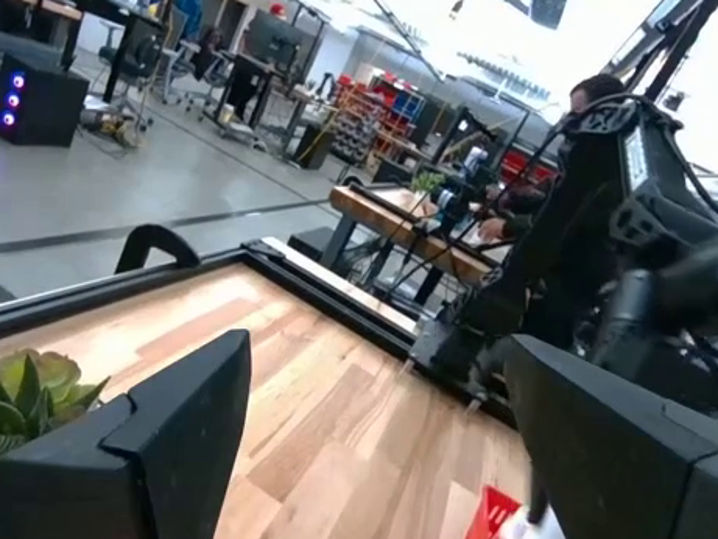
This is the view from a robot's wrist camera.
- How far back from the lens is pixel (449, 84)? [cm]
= 483.5
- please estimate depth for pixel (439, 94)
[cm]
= 485.9
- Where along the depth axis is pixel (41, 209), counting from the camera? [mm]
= 2524
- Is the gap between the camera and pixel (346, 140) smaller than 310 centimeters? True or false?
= false
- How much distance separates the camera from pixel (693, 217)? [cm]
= 39.8
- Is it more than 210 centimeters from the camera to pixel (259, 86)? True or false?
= true
